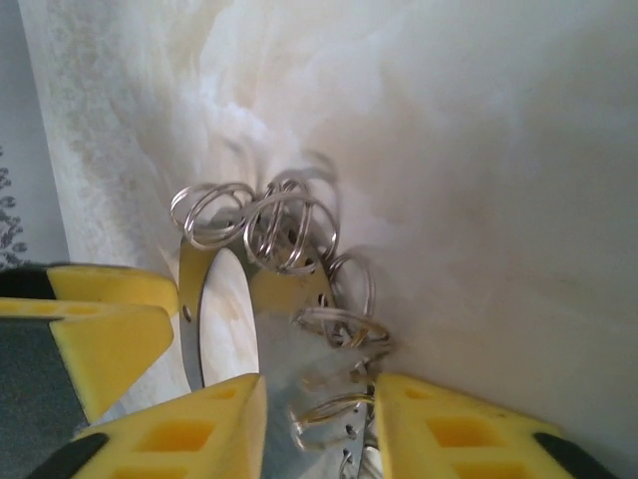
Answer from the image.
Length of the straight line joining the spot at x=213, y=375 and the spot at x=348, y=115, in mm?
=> 144 millimeters
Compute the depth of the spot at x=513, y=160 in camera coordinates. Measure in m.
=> 0.061 meters
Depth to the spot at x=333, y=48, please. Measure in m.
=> 0.084 meters
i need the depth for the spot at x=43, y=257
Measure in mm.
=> 496 millimeters
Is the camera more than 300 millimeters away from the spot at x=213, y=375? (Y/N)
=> N
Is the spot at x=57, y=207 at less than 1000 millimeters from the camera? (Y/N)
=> Y
